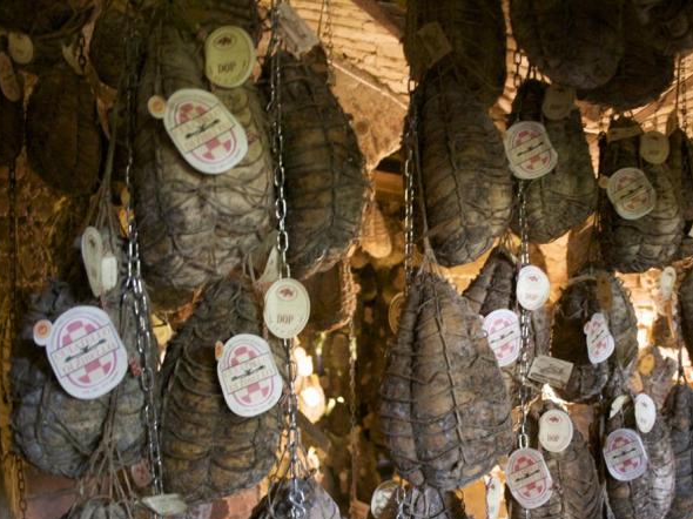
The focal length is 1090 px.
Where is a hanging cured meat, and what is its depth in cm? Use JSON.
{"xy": [188, 195], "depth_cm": 109.6}
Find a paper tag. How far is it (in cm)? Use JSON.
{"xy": [85, 352], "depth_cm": 109.5}
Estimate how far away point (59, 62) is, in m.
1.334
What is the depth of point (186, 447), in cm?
117.4
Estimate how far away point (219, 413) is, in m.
1.180
